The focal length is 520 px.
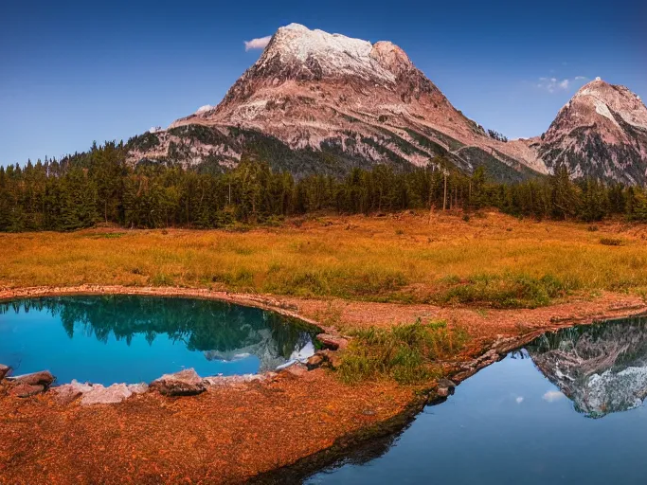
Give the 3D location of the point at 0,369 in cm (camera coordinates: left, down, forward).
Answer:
(870, 346, 1490)

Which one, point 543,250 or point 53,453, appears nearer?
point 53,453

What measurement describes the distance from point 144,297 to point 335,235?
113ft

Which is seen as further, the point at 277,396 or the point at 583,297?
the point at 583,297

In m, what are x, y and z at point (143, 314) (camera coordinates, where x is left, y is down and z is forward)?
(8.81, 3.59, 26.50)

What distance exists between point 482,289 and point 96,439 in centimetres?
1870

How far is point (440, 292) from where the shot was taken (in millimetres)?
25397

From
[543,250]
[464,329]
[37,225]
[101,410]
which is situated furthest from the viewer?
[37,225]

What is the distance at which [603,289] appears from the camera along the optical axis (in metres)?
26.4

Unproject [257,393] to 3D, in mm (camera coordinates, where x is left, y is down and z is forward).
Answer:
(1650, 3840, 13349)

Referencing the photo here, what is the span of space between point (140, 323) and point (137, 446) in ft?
51.1

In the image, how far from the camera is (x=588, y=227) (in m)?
73.1

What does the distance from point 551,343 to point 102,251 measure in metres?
33.3

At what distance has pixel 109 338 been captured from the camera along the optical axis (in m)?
22.8

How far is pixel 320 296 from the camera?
85.6 feet

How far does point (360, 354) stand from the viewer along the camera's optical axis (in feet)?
51.2

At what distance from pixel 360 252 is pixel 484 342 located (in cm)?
2150

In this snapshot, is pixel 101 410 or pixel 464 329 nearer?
pixel 101 410

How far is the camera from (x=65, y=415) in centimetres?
1195

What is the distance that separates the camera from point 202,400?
12.9 m

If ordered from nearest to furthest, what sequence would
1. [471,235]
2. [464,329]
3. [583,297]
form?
[464,329], [583,297], [471,235]

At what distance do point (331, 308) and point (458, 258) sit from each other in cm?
1540

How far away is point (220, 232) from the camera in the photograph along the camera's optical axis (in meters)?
72.9
